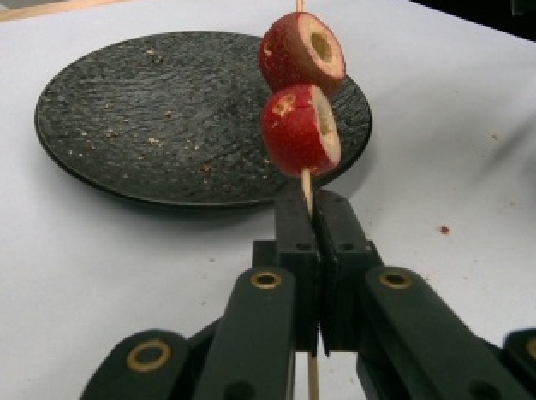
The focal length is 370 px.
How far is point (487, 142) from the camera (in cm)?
27.2
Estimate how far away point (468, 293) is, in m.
0.177
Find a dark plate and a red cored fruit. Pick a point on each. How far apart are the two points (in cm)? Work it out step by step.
Dark plate: at (148, 110), depth ≈ 24.7 cm
Red cored fruit: at (298, 50), depth ≈ 13.0 cm
Difference across the image ≈ 9.2 cm
Depth difference = 24.7 − 13.0 = 11.7 cm
Distance = √(difference across the image² + depth difference²) = √(9.2² + 11.7²) = 14.9 cm
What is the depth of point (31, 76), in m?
0.285
